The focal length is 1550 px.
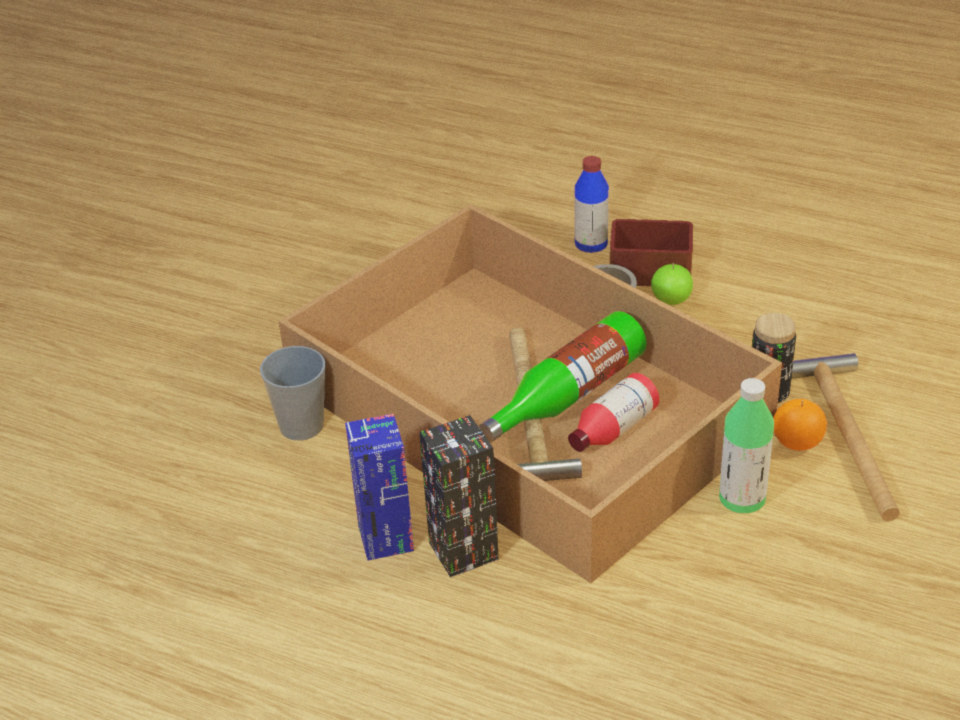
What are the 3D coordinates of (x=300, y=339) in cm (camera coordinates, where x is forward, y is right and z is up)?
(222.8, -25.8, 3.0)

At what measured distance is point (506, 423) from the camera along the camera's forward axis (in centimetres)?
212.9

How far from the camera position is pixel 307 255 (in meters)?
2.579

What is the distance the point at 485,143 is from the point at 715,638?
1209mm

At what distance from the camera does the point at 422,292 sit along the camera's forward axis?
245.5 cm

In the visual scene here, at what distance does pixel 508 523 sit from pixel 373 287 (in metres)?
0.485

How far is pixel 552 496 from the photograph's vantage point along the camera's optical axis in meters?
1.955

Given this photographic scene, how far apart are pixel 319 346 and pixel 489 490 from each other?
39.5 centimetres

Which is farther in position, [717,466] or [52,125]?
[52,125]

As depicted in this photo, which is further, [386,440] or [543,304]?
[543,304]

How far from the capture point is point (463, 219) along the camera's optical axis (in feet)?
8.044

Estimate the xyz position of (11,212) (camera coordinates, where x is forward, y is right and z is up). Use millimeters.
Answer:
(2715, -822, 259)

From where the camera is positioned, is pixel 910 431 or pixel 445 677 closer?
pixel 445 677

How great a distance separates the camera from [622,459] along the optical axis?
2.164m

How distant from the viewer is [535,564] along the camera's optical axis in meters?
2.022

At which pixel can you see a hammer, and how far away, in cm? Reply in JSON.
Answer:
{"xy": [535, 425], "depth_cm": 218.8}

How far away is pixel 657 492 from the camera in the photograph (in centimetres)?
202.0

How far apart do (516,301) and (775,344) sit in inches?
18.12

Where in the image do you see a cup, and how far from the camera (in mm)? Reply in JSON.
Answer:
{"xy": [296, 390], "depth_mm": 2149}
